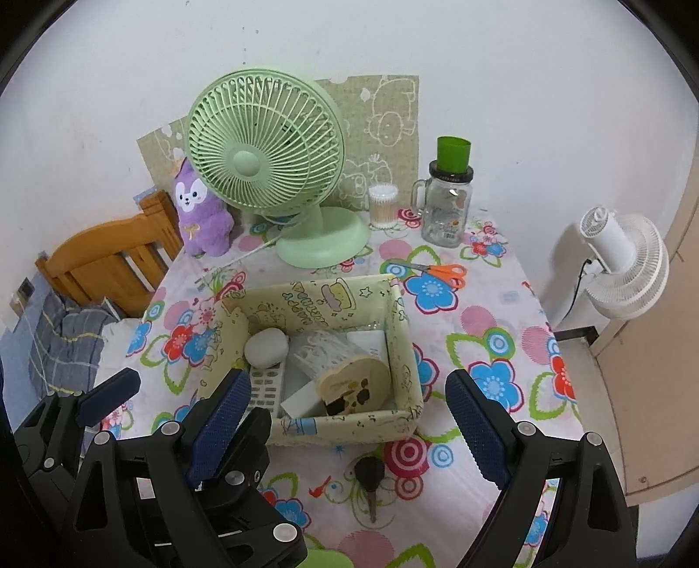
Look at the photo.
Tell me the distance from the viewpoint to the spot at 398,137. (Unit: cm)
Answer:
44.0 cm from the camera.
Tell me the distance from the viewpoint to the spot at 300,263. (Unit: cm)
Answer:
45.7 cm from the camera.
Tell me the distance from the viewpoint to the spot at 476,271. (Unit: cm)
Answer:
40.7 cm from the camera.
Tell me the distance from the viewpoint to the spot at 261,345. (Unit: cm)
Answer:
30.6 cm from the camera.
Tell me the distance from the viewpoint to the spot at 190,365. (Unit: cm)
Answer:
34.8 cm from the camera.
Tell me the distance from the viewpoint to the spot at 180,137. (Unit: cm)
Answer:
40.9 cm from the camera.
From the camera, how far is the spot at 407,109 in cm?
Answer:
Around 39.4 cm.
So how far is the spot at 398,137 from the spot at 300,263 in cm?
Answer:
roughly 30.5 cm
